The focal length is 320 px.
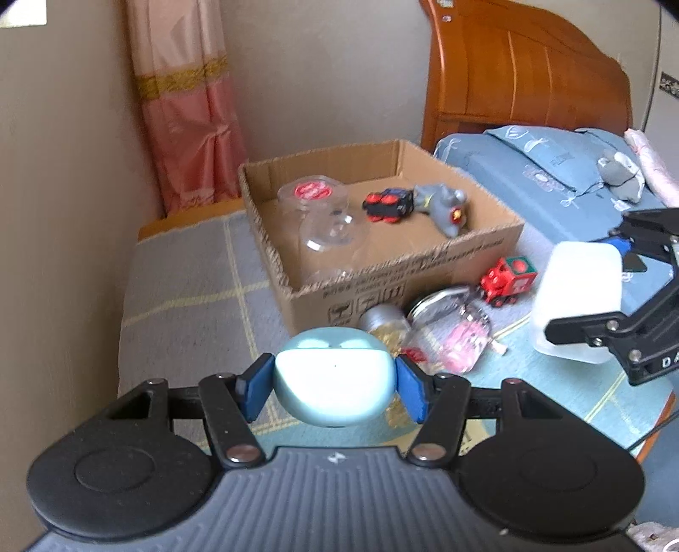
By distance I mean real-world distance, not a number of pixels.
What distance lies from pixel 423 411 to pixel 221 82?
2.481 ft

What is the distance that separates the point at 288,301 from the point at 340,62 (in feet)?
3.365

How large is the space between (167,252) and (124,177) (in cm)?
28.0

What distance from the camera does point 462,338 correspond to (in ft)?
0.807

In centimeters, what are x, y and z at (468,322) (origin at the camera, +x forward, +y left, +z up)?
(25.9, -11.5, -3.2)

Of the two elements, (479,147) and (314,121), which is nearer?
(479,147)

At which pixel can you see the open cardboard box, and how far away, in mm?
(484,238), 262 mm

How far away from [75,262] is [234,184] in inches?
20.91

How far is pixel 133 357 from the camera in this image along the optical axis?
9.91 inches

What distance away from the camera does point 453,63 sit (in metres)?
0.814

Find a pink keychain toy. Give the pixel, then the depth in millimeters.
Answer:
(461, 340), 245 millimeters

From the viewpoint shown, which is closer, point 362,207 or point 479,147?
point 362,207

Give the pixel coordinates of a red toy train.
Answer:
[507,276]

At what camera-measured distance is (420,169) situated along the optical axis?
0.424 metres

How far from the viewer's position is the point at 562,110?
102.9cm

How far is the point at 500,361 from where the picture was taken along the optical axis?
25.8 centimetres

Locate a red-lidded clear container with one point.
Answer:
(312, 198)

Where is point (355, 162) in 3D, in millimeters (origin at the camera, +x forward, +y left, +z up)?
(436, -28, 178)

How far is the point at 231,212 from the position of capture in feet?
1.374

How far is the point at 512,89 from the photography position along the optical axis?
0.918 metres

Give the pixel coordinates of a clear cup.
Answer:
(335,242)

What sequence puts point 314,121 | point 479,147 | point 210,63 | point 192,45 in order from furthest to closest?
point 314,121
point 479,147
point 210,63
point 192,45

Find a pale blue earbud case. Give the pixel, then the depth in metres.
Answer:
(333, 378), 0.127 metres
